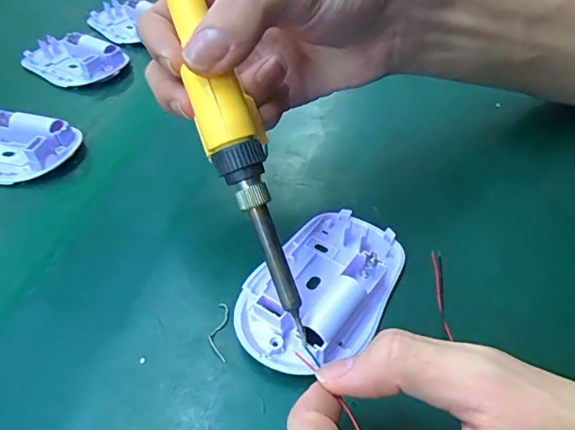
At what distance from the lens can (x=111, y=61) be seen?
367 mm

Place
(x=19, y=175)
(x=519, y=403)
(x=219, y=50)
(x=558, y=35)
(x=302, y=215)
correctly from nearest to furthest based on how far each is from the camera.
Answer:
(x=519, y=403) → (x=219, y=50) → (x=558, y=35) → (x=19, y=175) → (x=302, y=215)

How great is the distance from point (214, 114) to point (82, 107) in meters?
0.219

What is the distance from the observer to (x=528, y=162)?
30.9 centimetres

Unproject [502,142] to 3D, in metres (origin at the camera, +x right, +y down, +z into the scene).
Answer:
(0.149, -0.051, 0.321)

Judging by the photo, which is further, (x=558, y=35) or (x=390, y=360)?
(x=558, y=35)

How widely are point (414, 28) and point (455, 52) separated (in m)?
0.035

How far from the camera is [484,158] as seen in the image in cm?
31.9

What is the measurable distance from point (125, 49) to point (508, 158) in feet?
1.034

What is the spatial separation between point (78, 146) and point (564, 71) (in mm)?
303

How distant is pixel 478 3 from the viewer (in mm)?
240

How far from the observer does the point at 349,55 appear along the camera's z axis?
0.225 m

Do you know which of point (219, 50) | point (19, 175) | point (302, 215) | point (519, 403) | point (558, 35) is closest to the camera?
point (519, 403)

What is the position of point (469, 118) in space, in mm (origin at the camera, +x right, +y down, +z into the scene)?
(129, -68, 329)

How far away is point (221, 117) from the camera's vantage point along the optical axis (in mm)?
172

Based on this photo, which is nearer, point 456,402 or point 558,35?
point 456,402

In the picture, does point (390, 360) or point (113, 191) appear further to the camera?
point (113, 191)

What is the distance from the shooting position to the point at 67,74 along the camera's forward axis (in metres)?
0.371

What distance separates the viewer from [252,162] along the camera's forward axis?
0.171 metres

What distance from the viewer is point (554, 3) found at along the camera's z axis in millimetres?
259

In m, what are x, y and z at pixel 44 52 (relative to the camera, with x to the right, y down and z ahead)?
(-0.204, -0.137, 0.388)

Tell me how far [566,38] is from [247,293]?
0.751ft

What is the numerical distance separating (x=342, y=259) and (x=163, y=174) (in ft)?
0.416
